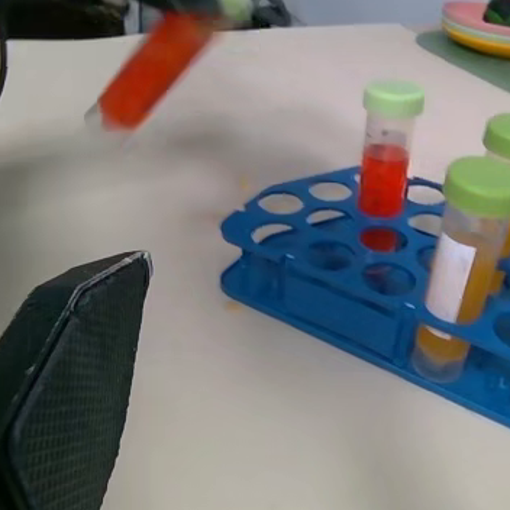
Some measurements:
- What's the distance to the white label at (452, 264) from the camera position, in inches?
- About 9.7 in.
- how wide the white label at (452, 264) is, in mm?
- About 15 mm.
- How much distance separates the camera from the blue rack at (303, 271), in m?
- About 0.305 m.
